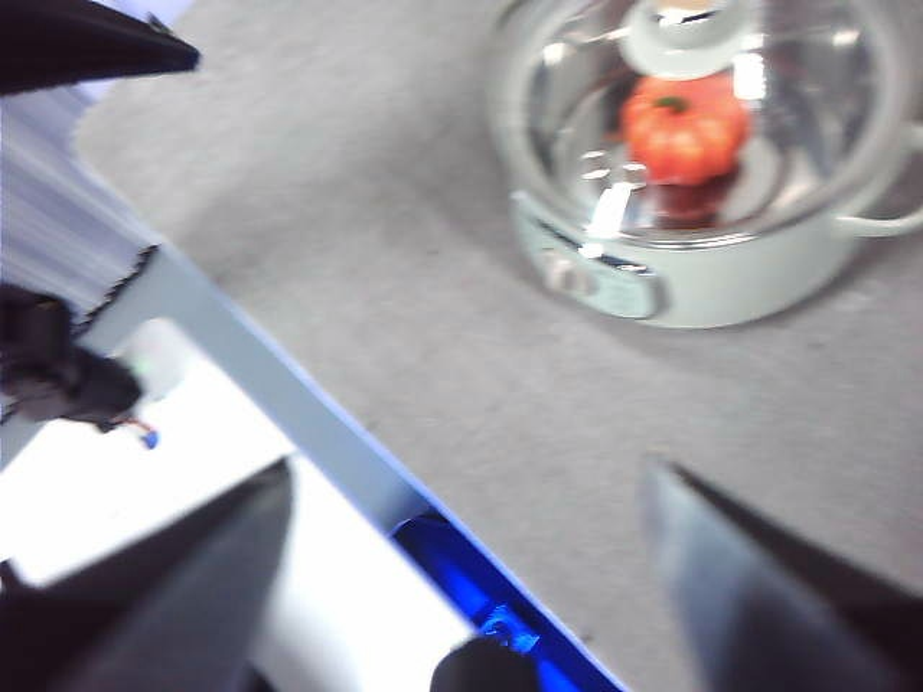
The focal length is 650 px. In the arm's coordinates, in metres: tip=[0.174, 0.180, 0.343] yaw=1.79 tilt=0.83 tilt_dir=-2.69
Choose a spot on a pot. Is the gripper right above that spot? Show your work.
Pot: at (718, 251)
Where the gripper would land: (589, 591)
Offset right in the picture: about 0.089 m
Offset up in the picture: about 0.160 m
Picture right, in the arm's axes = (cos(yaw), sin(yaw)) = (cos(1.79), sin(1.79)) = (-0.217, 0.976)
Picture up, in the arm's axes = (-sin(yaw), cos(yaw)) = (-0.976, -0.217)
Move = offset right * picture right + offset up * picture up = 0.089 * (-0.217, 0.976) + 0.160 * (-0.976, -0.217) = (-0.175, 0.052) m
New position = tip + move = (0.174, 0.180) + (-0.175, 0.052) = (-0.001, 0.232) m
Distance to move = sqrt((-0.175)^2 + 0.052^2) = 0.183 m
Lined up (within 0.02 m)? 0.183 >= 0.02, so no
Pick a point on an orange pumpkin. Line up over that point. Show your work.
Orange pumpkin: at (684, 129)
Where the gripper would land: (589, 591)
Offset right in the picture: about 0.084 m
Offset up in the picture: about 0.264 m
Picture right, in the arm's axes = (cos(yaw), sin(yaw)) = (cos(1.79), sin(1.79)) = (-0.217, 0.976)
Picture up, in the arm's axes = (-sin(yaw), cos(yaw)) = (-0.976, -0.217)
Move = offset right * picture right + offset up * picture up = 0.084 * (-0.217, 0.976) + 0.264 * (-0.976, -0.217) = (-0.276, 0.025) m
New position = tip + move = (0.174, 0.180) + (-0.276, 0.025) = (-0.102, 0.205) m
Distance to move = sqrt((-0.276)^2 + 0.025^2) = 0.277 m
Lined up to begin with (within 0.02 m)? 0.277 >= 0.02, so no
